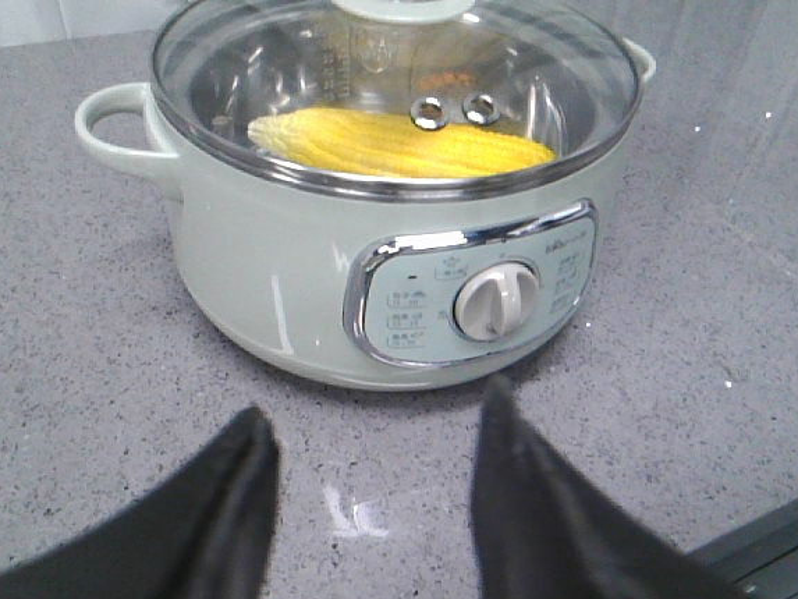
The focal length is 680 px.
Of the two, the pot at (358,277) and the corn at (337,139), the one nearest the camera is the pot.
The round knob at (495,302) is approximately 0.04 meters in width.
